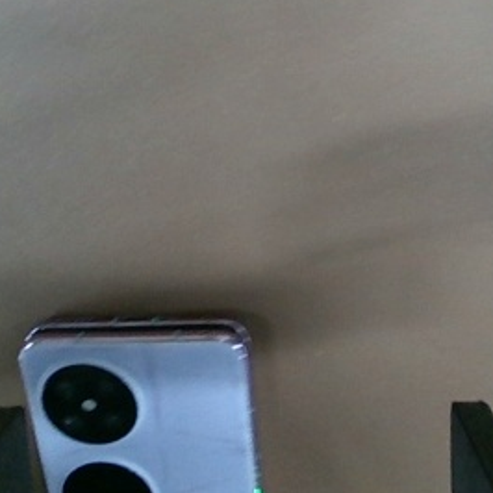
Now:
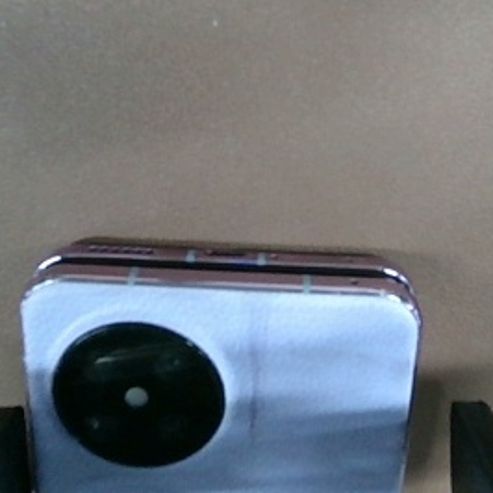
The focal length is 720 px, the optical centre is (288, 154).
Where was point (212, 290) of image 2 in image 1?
[122, 344]
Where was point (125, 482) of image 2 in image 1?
[91, 453]
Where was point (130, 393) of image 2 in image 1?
[85, 403]
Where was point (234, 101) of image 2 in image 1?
[129, 233]
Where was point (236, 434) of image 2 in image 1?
[149, 423]
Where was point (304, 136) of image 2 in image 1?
[172, 249]
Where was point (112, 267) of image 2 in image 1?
[68, 332]
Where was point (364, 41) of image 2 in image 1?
[197, 196]
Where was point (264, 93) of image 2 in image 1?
[145, 228]
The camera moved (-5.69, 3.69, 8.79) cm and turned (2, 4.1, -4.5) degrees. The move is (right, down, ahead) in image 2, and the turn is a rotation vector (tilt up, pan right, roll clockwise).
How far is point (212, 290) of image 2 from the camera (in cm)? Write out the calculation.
In image 1: (122, 344)
Lens distortion: small
Corrected for the turn = (122, 344) rotated by (-2, -4.1, 4.5) degrees = (49, 359)
Disparity in x = 49 - 212 = -163 px
Pixels from centre = 49 - 288 = -239 px
Depth = (focal length × move right - pixels from centre × move ahead) / disparity = (720 × (-5.69) - (-239) × 8.79) / (-163) = (-4096.8 - (-2100.81)) / (-163) = -1995.99 / (-163) = 12.2 cm
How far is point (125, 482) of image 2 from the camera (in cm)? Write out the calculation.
In image 1: (91, 453)
Lens distortion: small
Corrected for the turn = (91, 453) rotated by (-2, -4.1, 4.5) degrees = (6, 471)
Disparity in x = 6 - 125 = -119 px
Pixels from centre = 6 - 288 = -282 px
Depth = (focal length × move right - pixels from centre × move ahead) / disparity = (720 × (-5.69) - (-282) × 8.79) / (-119) = (-4096.8 - (-2478.78)) / (-119) = -1618.02 / (-119) = 13.6 cm
